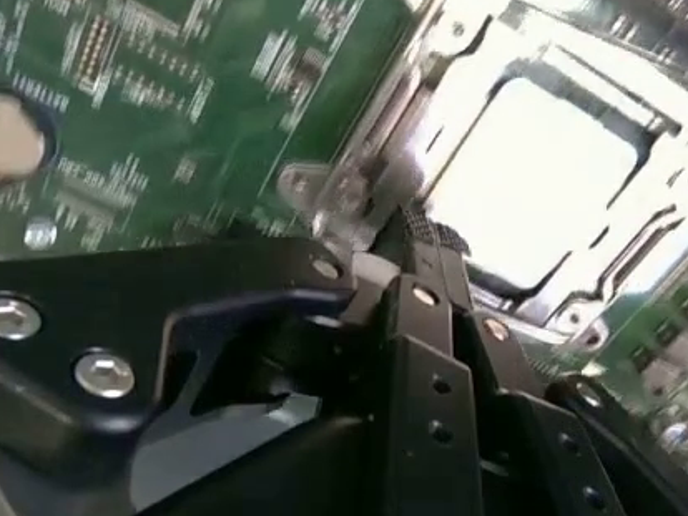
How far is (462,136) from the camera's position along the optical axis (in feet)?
0.498

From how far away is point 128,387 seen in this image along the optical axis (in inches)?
2.77

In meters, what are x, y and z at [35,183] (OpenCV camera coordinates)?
(-0.077, -0.019, 0.169)

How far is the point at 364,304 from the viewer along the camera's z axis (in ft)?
0.383

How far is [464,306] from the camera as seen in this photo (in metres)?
0.126

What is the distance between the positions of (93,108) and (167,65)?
0.021 meters

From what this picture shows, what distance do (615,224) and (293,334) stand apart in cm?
9.7

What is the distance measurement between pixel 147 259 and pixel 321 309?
0.028m

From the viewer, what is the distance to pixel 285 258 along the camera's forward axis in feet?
0.356

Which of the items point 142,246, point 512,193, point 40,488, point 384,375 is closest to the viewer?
point 40,488

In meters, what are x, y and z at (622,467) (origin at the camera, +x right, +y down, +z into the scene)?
(0.044, 0.033, 0.101)

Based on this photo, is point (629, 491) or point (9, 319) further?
point (629, 491)

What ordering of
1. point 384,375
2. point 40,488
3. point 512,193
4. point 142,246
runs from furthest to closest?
point 142,246 → point 512,193 → point 384,375 → point 40,488

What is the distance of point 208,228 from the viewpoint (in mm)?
174

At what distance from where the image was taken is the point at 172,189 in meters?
0.169

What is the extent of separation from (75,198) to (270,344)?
9.1 centimetres

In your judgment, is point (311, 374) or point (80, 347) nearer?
point (80, 347)

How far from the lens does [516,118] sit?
14.9 cm

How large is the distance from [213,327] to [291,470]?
0.025m

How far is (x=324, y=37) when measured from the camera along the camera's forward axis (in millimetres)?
150

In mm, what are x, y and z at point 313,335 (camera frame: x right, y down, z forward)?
(-5, 13, 107)

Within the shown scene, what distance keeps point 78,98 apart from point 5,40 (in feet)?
0.063
